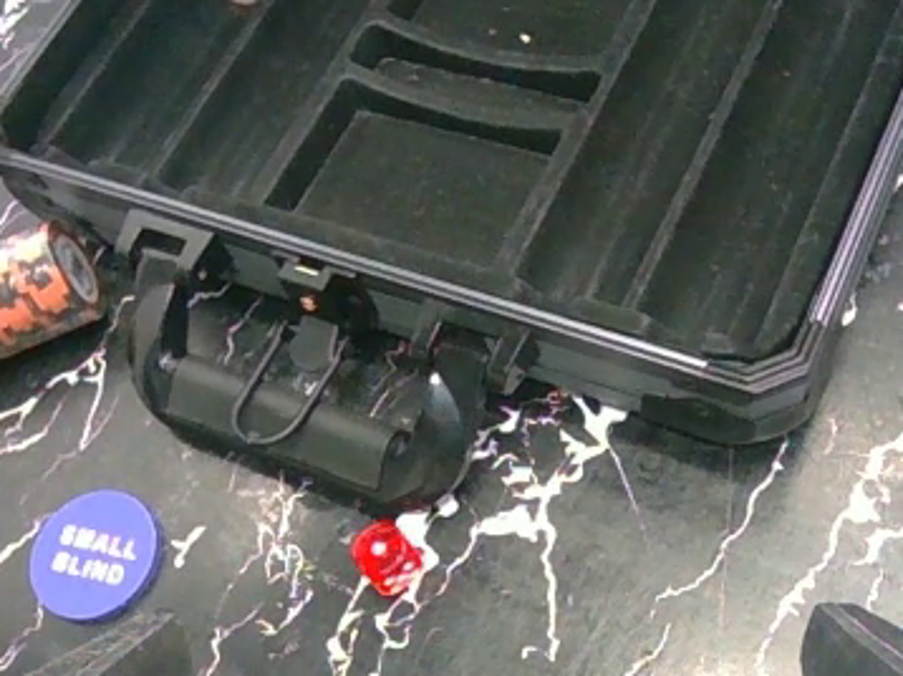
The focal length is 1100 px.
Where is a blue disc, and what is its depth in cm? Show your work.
Position in the image: (99, 538)
Endpoints: (34, 586), (158, 524)
Span in the image = √((158 − 34)² + (586 − 524)²) = 139 px
Actual span ≈ 4.8 cm
Distance = focal length × actual span ÷ span in the image = 1100 × 4.8 ÷ 139 = 38.0 cm
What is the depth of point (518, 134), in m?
0.405
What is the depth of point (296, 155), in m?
0.409
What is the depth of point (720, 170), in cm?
37.2
